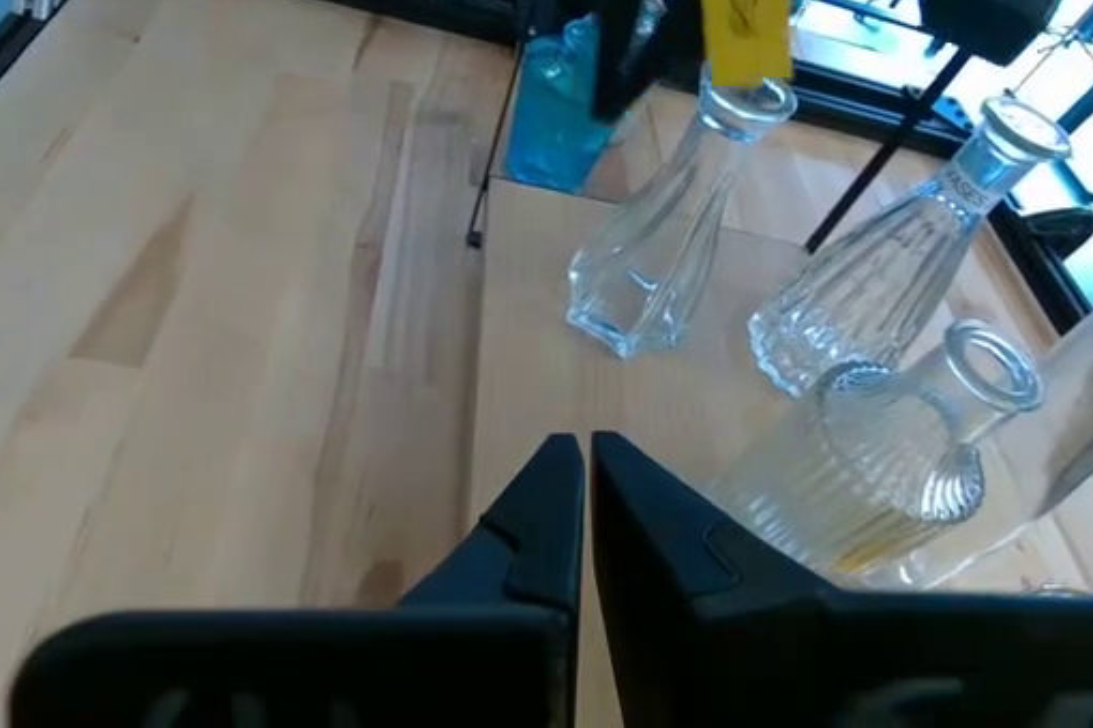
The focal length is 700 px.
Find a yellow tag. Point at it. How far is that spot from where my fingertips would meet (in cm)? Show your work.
Where the fingertips would meet: pixel (587, 463), depth ≈ 10.9 cm
Yellow tag: pixel (742, 52), depth ≈ 18.7 cm
Ahead = object depth − fingertip depth = 18.7 − 10.9 = 7.8 cm
Right of the fingertips ≈ 4.9 cm
Down from the fingertips ≈ -9.7 cm
Total distance = √(ahead² + right² + down²) = √(7.8² + 4.9² + (-9.7)²) = 13.4 cm
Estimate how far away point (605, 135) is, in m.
0.431
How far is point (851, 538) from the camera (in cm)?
22.5
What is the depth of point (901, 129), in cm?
35.9
